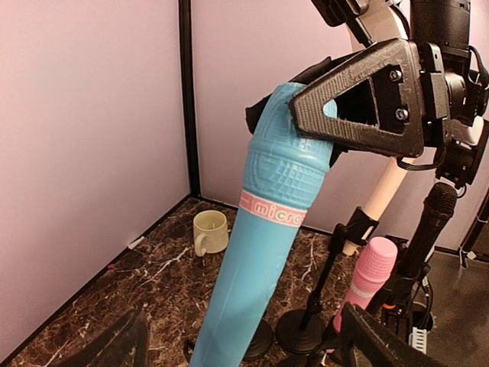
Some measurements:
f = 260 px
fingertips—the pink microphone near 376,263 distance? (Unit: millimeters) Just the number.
222
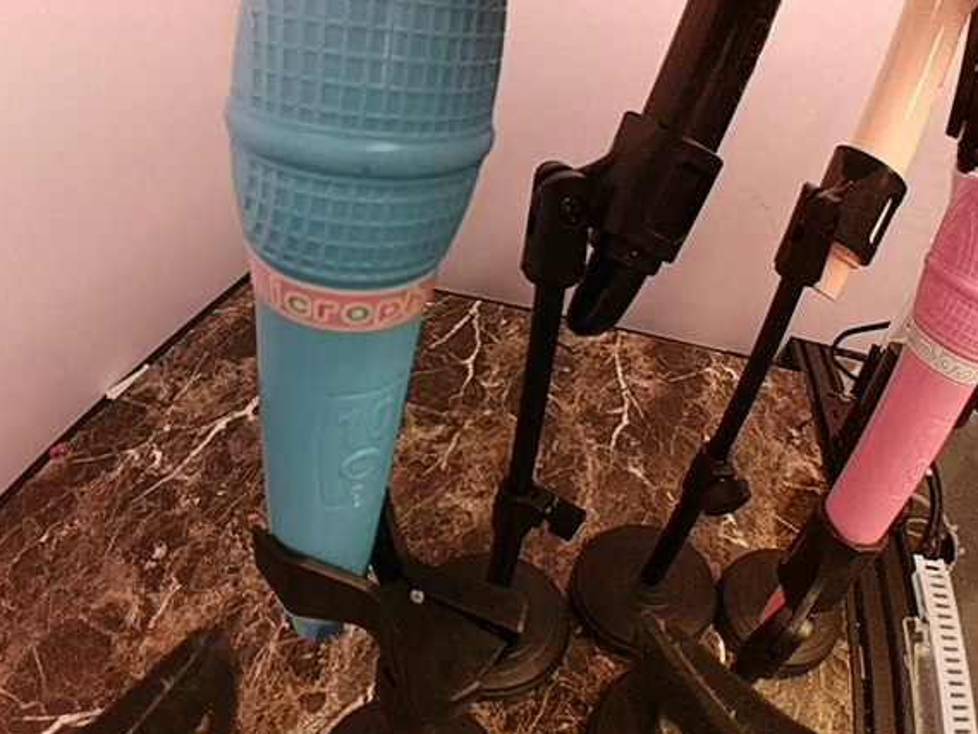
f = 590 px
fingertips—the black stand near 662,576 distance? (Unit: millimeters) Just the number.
334
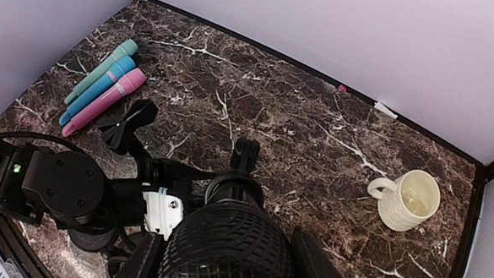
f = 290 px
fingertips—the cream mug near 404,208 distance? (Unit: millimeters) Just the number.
443
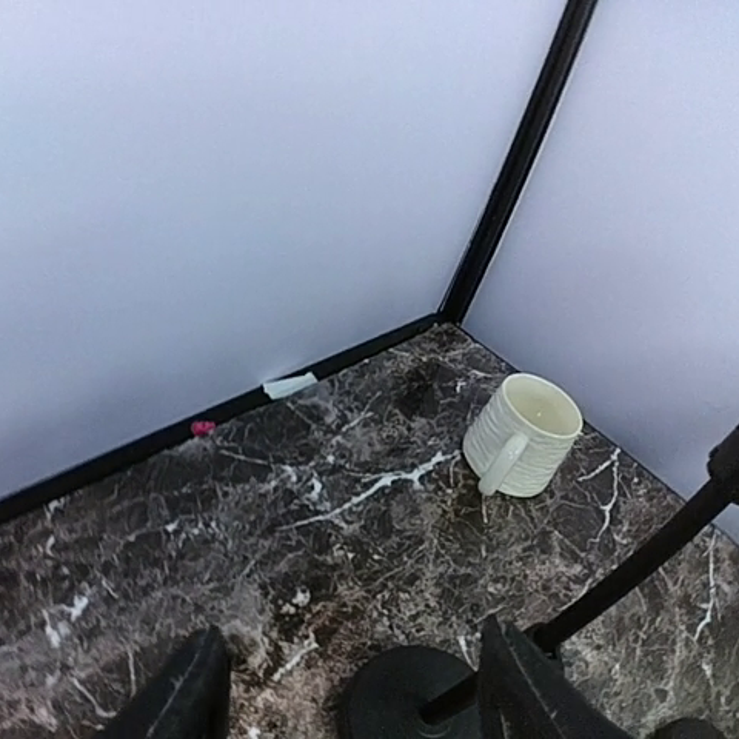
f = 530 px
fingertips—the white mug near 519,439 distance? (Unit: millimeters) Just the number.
387
